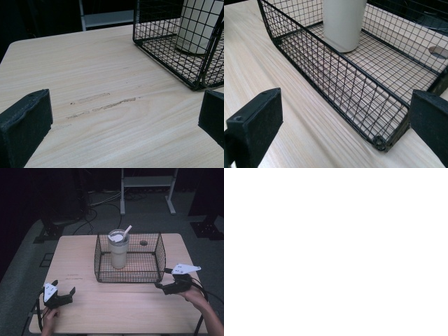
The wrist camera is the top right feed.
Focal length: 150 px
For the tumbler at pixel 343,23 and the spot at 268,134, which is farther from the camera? My answer is the tumbler at pixel 343,23.
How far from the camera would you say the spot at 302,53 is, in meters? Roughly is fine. It's about 0.29 m away.
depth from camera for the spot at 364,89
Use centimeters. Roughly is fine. I'd estimate 27 cm.
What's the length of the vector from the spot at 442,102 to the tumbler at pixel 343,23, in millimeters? It comes to 232 mm.
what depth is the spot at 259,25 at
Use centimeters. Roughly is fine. Roughly 40 cm from the viewpoint.
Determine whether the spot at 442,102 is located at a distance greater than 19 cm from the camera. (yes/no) No
